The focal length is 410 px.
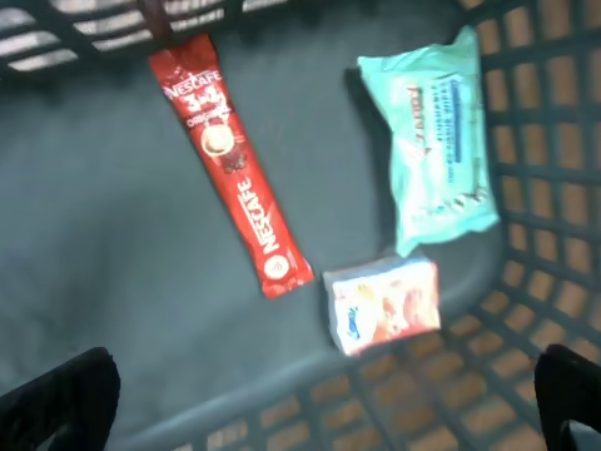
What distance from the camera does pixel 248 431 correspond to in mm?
266

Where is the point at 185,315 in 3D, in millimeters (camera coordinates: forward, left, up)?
(265, 73, -57)

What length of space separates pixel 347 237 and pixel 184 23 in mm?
160

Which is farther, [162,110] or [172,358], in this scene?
[172,358]

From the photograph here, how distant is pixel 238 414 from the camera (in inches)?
11.05

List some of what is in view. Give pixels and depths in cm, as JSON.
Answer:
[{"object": "small white box", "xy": [385, 305], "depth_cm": 27.2}, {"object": "teal packet", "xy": [437, 139], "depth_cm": 25.9}, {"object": "red Nescafe stick", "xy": [231, 165], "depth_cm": 24.8}]

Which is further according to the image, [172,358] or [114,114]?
[172,358]

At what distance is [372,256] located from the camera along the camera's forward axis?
28.8 centimetres

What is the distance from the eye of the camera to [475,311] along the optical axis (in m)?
0.303

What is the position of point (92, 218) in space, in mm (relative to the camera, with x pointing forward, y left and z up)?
(243, 120, 4)

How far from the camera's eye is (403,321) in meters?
0.277

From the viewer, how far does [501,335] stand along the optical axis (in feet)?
0.899

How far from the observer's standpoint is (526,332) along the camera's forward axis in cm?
26.4

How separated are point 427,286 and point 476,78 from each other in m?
0.144

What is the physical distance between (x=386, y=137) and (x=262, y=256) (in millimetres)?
115

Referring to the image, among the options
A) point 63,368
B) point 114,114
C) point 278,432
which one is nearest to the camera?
point 63,368

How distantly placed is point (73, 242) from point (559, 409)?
9.78 inches

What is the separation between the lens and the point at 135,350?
0.263 meters
